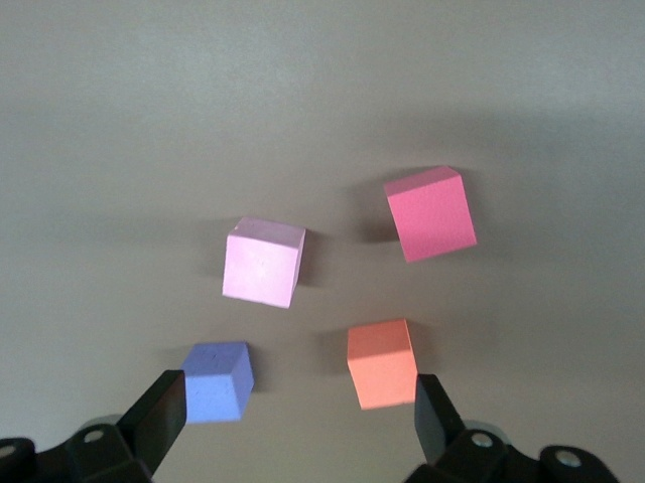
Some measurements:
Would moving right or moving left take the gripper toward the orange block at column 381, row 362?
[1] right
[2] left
1

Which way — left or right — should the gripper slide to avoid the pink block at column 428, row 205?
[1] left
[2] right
1

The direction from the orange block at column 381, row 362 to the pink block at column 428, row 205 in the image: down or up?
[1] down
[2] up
2

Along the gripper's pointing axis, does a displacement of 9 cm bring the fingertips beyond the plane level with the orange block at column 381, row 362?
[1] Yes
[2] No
2

